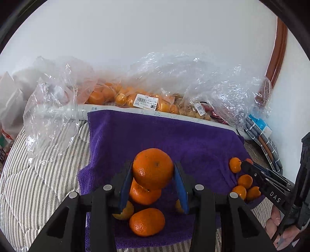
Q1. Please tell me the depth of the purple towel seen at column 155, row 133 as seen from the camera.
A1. The purple towel seen at column 155, row 133 sits about 23 cm away.

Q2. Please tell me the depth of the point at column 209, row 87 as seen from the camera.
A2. The point at column 209, row 87 sits about 32 cm away.

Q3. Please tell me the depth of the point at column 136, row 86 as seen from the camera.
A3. The point at column 136, row 86 sits about 30 cm away.

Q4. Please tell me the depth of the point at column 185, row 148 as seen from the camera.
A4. The point at column 185, row 148 sits about 23 cm away.

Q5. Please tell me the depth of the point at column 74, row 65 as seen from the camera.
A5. The point at column 74, row 65 sits about 15 cm away.

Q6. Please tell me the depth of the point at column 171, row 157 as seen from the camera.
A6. The point at column 171, row 157 sits about 21 cm away.

